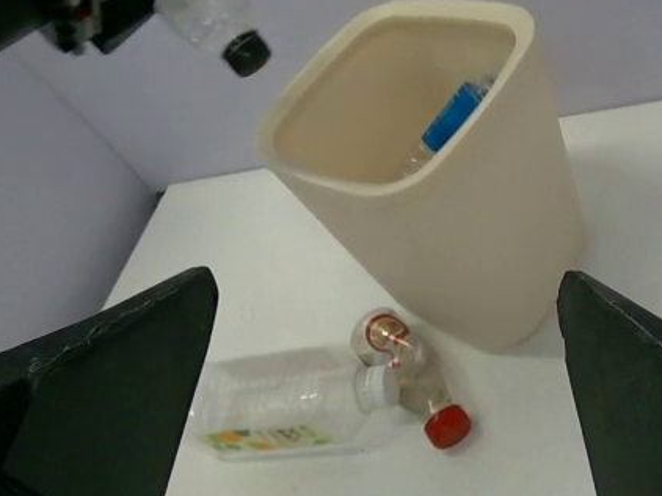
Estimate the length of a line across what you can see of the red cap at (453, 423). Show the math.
Actual size ≈ 3.8 cm
Edges: (431, 438), (467, 414)
Size in pixels = sqrt((467 - 431)^2 + (438 - 414)^2) = 43 px
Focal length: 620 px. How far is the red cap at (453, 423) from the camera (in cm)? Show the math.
Depth = focal length * actual size / size in pixels = 620 * 3.8 / 43 = 54.8 cm
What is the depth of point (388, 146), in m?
0.609
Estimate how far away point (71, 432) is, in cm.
8.8
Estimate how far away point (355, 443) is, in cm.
59.3
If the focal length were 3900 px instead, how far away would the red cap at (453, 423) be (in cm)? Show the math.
Depth = focal length * actual size / size in pixels = 3900 * 3.8 / 43 = 344.7 cm
